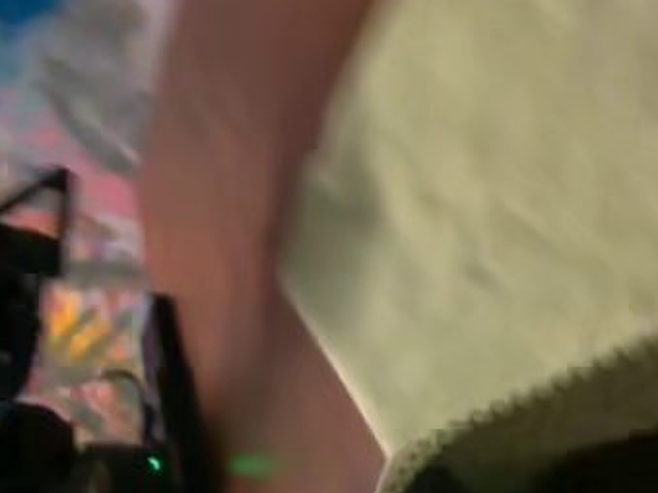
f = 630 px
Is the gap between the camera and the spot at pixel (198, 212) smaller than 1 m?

Yes.

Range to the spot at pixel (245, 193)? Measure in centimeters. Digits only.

46.9

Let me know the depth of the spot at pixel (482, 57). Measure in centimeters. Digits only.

25.2

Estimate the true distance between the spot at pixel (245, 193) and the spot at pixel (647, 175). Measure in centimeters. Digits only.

32.2

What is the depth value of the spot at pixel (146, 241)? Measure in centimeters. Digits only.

76.7

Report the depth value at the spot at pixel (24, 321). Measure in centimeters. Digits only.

31.5

